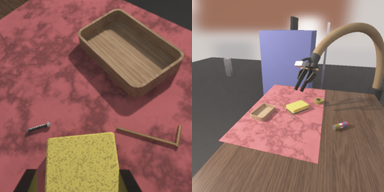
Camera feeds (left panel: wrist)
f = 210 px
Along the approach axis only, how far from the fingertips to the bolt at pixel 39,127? 0.130 m.
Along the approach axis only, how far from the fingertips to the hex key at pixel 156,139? 0.102 m.
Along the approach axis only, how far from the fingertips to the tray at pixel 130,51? 0.177 m.
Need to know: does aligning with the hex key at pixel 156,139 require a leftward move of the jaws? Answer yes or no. No.
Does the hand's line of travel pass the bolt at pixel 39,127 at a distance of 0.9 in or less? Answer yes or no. No.
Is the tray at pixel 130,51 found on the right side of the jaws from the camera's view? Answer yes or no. Yes.
